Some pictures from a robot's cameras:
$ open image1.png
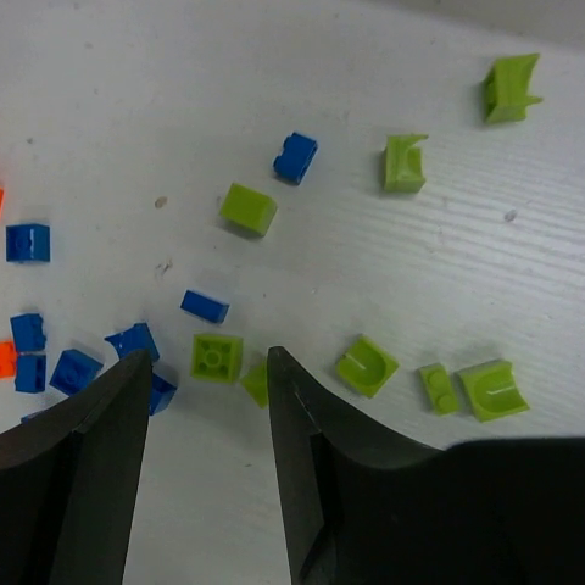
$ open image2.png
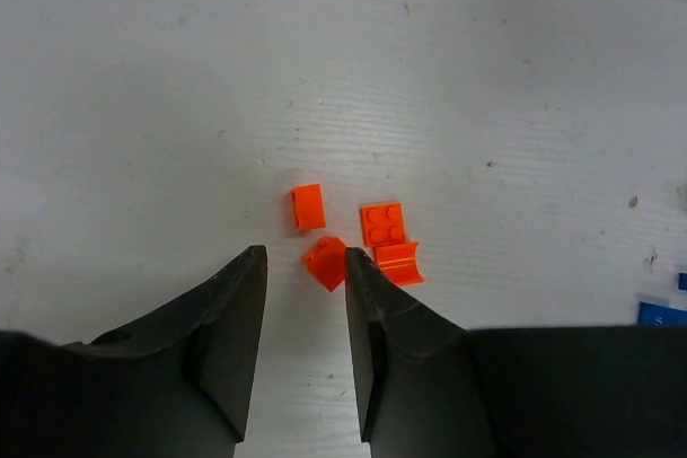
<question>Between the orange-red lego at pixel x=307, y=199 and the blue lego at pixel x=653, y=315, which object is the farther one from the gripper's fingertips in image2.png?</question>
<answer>The blue lego.</answer>
